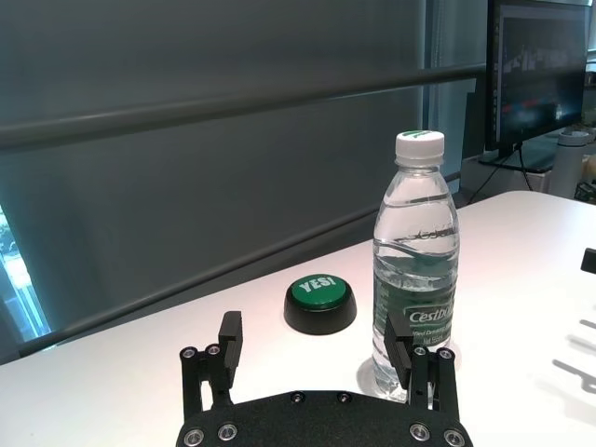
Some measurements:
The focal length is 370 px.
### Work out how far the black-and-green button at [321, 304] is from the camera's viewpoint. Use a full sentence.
The estimated depth of the black-and-green button at [321, 304] from the camera is 15.6in.

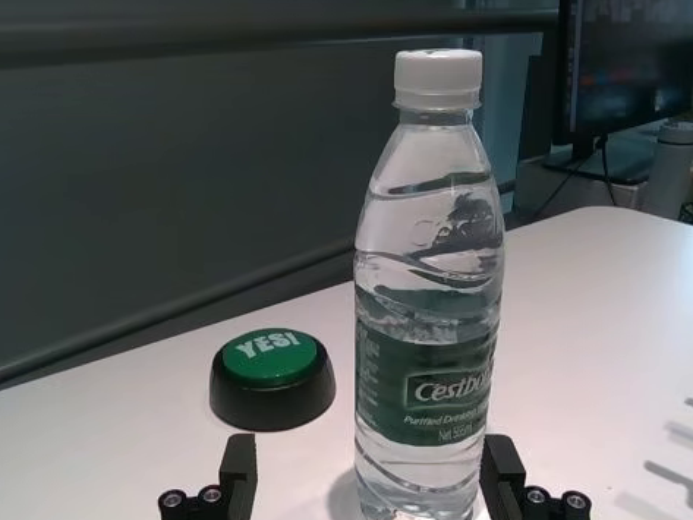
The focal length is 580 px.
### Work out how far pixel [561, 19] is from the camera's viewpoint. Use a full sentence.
The estimated depth of pixel [561, 19] from the camera is 36.9in.

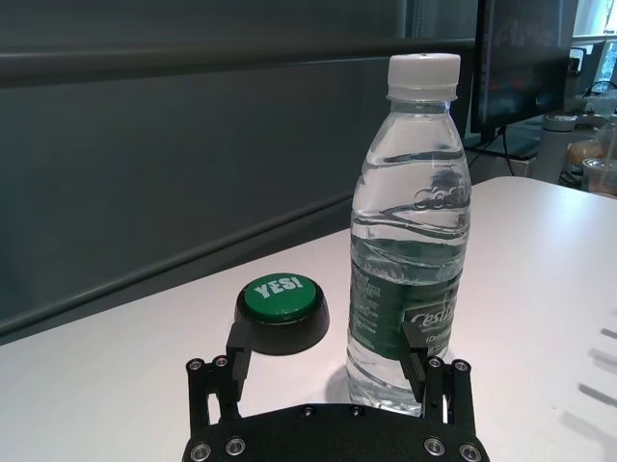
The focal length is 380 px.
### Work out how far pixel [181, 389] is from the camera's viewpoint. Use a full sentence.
The estimated depth of pixel [181, 389] from the camera is 11.2in.

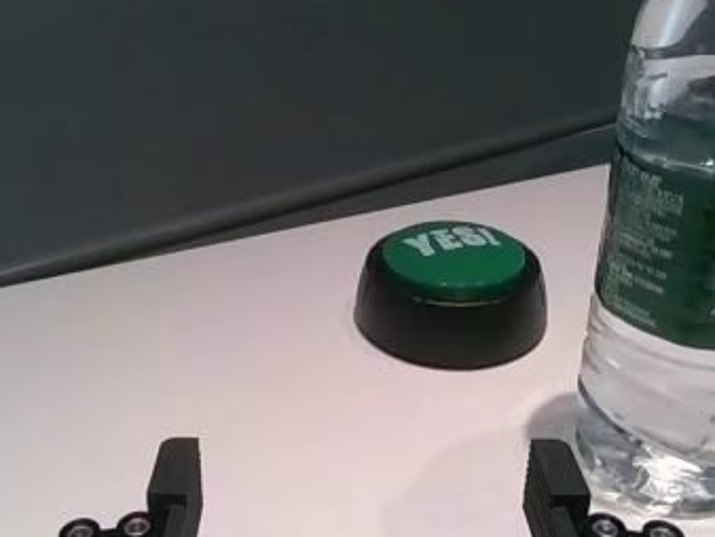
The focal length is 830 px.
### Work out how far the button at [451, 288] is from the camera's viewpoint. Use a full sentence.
The estimated depth of the button at [451, 288] from the camera is 13.3in.

